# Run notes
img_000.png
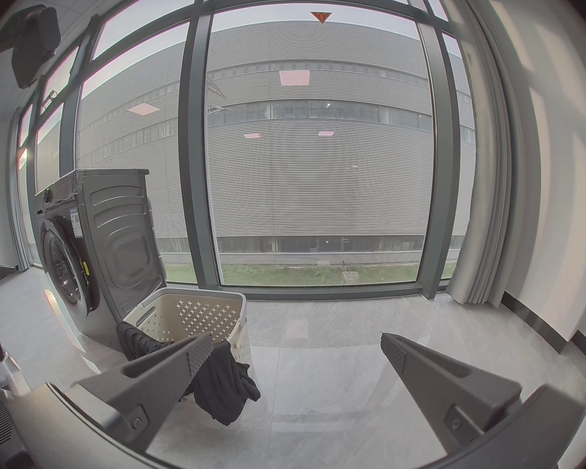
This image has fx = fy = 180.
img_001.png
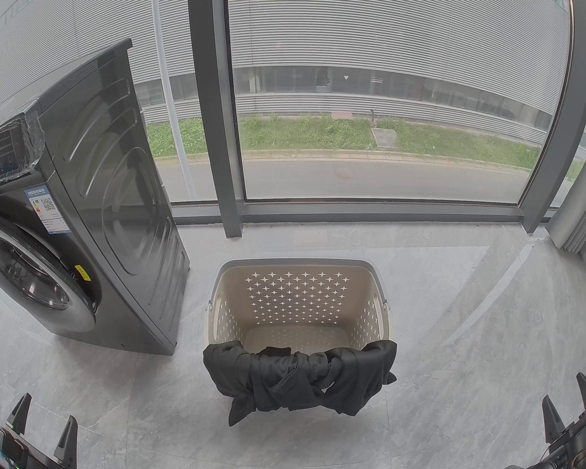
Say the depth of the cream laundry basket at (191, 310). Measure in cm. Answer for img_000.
60.6
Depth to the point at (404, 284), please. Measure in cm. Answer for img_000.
114.1
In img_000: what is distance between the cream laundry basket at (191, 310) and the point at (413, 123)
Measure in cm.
151.3
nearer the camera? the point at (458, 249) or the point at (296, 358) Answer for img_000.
point at (296, 358)
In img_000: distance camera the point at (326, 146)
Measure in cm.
94.9
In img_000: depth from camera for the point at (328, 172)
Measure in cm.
99.0
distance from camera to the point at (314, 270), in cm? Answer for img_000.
114.7
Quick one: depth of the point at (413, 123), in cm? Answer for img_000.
88.3
